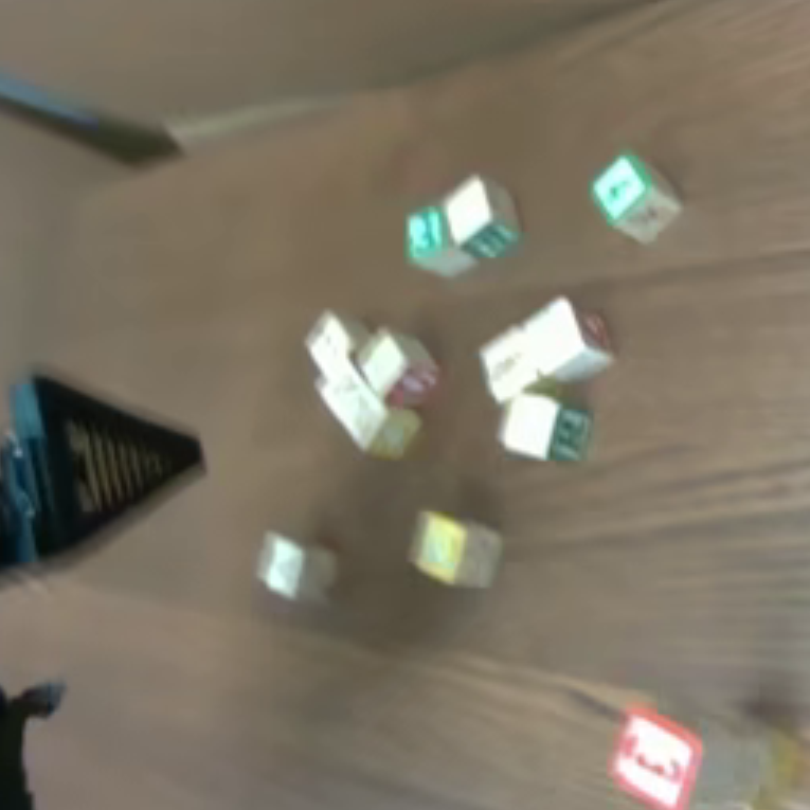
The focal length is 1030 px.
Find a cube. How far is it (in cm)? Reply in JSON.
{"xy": [636, 201], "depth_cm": 52.4}
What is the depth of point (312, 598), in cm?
64.5
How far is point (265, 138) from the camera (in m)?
0.83
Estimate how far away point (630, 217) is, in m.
0.53
